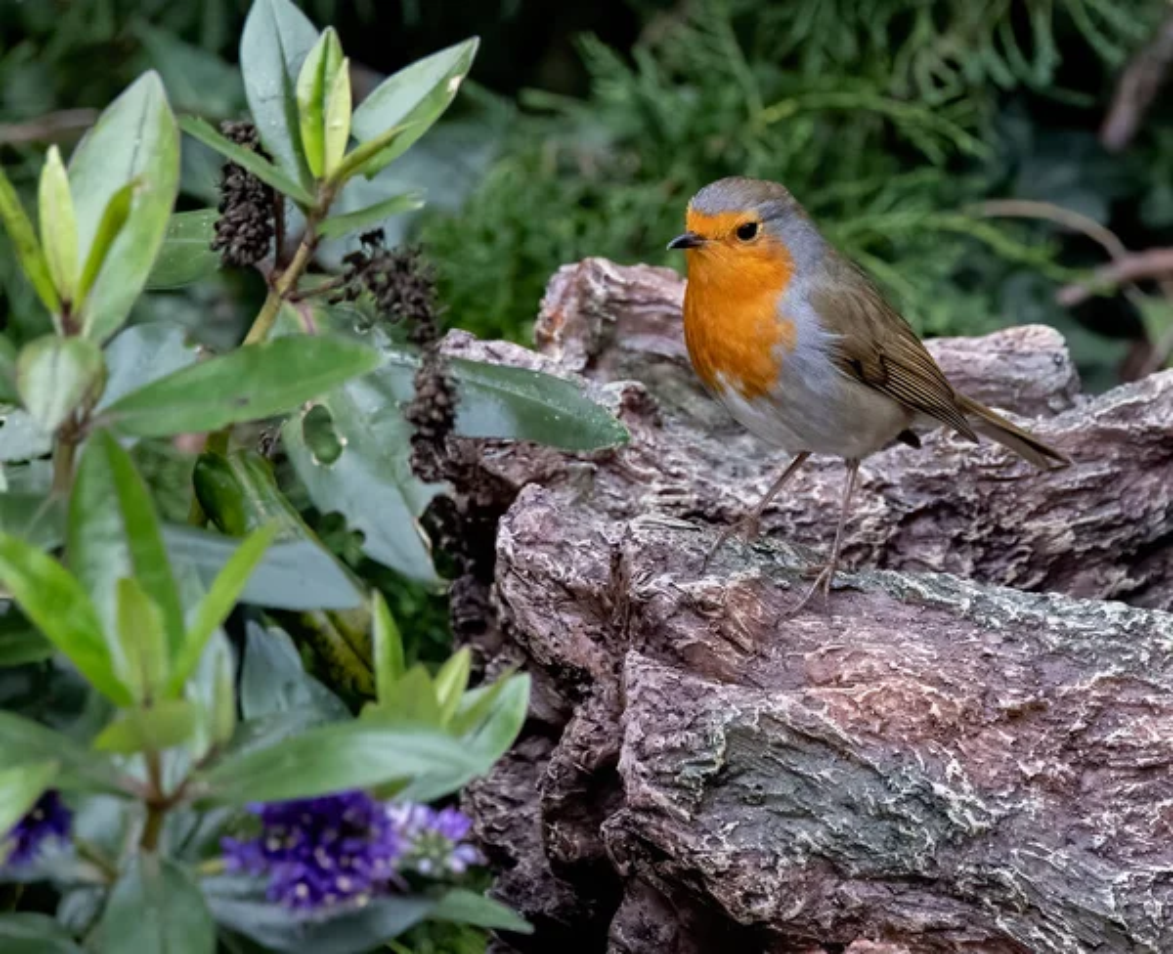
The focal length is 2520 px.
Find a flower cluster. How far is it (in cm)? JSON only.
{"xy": [347, 849], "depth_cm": 67.2}
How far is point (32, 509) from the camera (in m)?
0.724
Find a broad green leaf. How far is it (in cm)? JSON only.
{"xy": [241, 386], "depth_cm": 71.2}
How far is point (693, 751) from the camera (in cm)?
86.6
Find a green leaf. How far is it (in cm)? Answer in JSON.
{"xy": [331, 763], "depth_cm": 66.2}
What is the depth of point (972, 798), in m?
0.881
